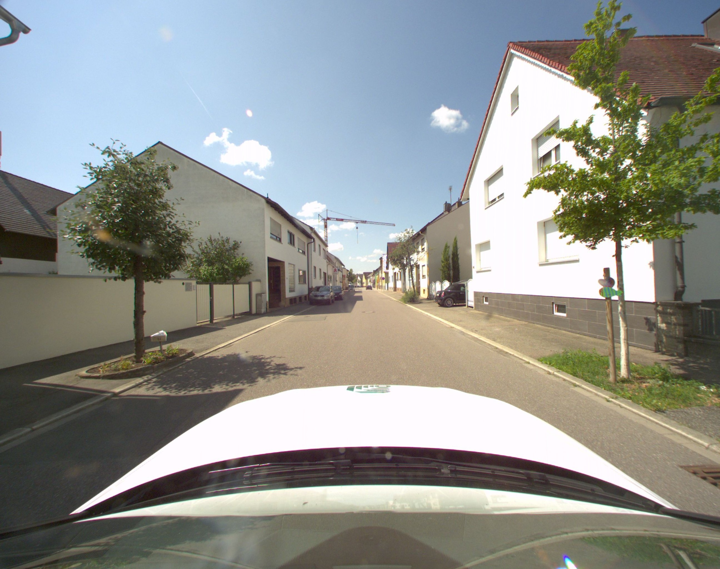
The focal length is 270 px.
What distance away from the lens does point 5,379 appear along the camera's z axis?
14.8 ft

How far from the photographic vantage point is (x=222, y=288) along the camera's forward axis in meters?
12.2

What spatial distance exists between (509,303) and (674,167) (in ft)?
26.7

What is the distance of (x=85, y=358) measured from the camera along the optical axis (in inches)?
227

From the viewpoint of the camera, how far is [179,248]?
606cm

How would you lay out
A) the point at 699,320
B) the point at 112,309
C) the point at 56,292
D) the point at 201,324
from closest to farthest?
the point at 699,320 < the point at 56,292 < the point at 112,309 < the point at 201,324

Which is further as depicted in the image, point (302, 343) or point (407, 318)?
point (407, 318)

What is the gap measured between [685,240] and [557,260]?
2.57 m

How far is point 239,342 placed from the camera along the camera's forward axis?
7.82 metres

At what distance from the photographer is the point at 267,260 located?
16139 millimetres

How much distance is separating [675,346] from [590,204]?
3100 millimetres

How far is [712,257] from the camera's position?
5.31m

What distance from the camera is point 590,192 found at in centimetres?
448

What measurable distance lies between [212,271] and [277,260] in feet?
16.4

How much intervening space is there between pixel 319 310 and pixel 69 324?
11.8 m

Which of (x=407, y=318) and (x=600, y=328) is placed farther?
(x=407, y=318)

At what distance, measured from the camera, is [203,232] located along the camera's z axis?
1599 centimetres

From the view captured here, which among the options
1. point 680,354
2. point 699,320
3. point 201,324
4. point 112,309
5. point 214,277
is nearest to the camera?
point 680,354

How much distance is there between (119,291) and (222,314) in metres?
4.99

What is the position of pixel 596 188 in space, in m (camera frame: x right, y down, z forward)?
(3.69, -1.49, 4.29)

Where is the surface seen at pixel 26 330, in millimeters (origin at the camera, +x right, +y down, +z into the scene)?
(-6759, 930, 5377)

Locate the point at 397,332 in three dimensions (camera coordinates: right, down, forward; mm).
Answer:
(995, 1523, 8400)
